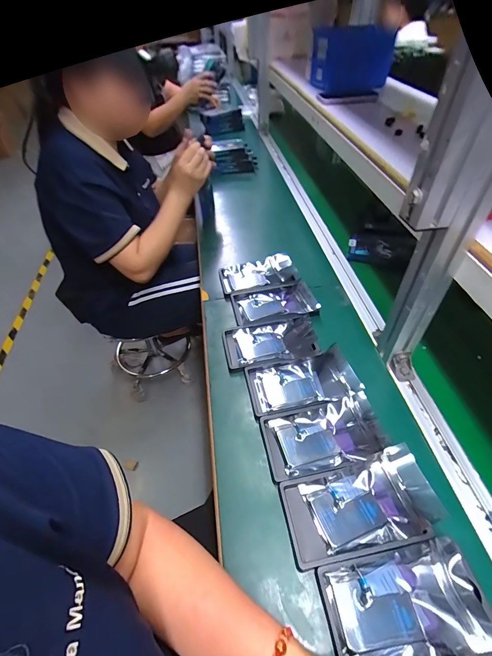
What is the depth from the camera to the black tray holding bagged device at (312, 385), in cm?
50.2
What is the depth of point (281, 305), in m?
0.619
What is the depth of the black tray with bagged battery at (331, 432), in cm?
43.8
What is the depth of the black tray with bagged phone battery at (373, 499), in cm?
37.5
